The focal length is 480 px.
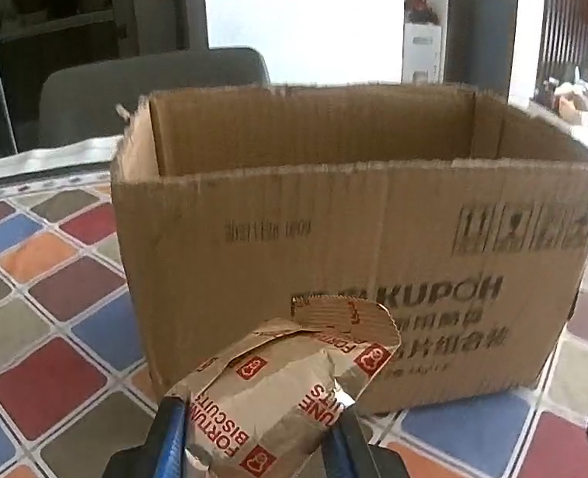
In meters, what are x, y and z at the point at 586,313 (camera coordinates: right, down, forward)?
(0.236, 0.053, 0.327)

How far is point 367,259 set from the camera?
0.622 feet

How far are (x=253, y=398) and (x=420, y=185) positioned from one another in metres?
0.107

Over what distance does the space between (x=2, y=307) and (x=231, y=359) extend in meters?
0.300

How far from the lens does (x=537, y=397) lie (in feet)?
0.855

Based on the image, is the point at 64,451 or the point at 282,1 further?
the point at 282,1

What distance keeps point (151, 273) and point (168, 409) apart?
0.081m

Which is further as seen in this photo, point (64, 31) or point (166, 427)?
point (64, 31)

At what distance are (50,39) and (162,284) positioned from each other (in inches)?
130.73

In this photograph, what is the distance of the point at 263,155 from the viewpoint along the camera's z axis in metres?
0.307

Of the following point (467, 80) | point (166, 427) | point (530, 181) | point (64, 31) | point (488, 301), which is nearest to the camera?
point (166, 427)

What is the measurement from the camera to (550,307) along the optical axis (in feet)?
0.735

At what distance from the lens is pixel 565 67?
7.186 feet

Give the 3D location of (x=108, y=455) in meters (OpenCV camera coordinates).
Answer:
(-0.100, 0.116, 0.225)

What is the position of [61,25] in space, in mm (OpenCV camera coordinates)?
(-1505, -1477, 2706)

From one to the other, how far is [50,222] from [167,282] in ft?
1.092

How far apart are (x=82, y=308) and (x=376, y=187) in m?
0.255

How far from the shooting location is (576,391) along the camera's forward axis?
10.33 inches

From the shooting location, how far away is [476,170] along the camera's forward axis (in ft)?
0.577

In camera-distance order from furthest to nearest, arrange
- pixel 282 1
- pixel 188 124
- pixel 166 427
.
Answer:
pixel 282 1 > pixel 188 124 > pixel 166 427

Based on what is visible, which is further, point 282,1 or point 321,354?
point 282,1

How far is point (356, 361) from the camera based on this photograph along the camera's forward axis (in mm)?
113

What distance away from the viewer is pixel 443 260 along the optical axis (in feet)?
0.643
